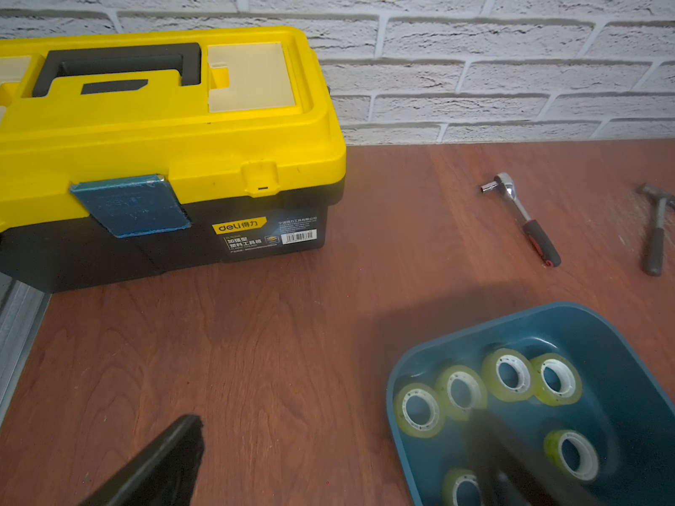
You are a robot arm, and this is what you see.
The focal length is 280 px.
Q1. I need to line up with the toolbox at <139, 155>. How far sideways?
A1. left: 14.6 centimeters

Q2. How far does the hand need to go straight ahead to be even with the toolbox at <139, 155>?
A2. ~15.8 centimeters

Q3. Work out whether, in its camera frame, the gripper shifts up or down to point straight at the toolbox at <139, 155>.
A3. up

